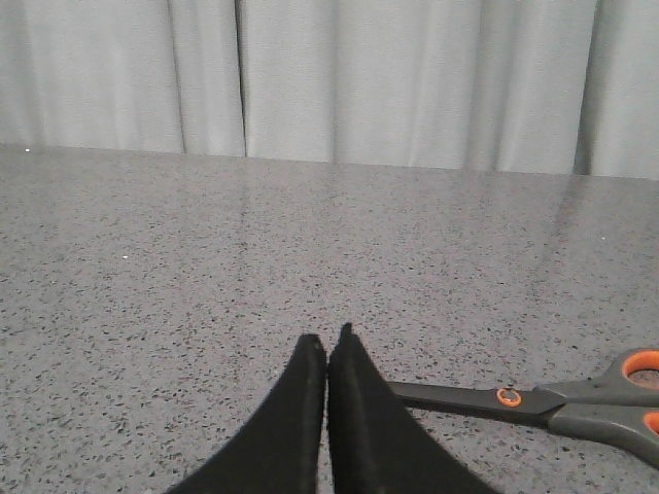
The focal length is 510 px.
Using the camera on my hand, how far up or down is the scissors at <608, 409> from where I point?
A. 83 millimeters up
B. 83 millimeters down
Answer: B
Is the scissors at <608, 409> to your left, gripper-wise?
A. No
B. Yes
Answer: A
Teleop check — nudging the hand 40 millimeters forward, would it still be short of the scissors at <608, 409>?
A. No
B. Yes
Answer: B
